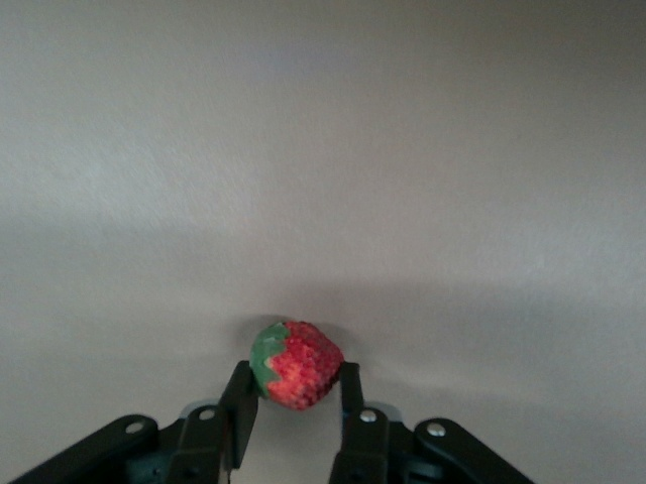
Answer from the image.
Q1. Find the real distance, not the image one, between point (453, 252) and point (66, 272).
A1. around 16.7 centimetres

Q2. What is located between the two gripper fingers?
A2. A red strawberry with a green top is between the two gripper fingers.

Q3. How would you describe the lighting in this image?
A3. The lighting is dim and soft, with faint shadows and a darker area toward the top right.

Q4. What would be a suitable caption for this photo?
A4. A robot gripper's black fingers close around a red and green toy strawberry over a plain grey surface.

Q5. how far is it point (627, 442) to the strawberry at (299, 365)
A5. around 14.7 centimetres

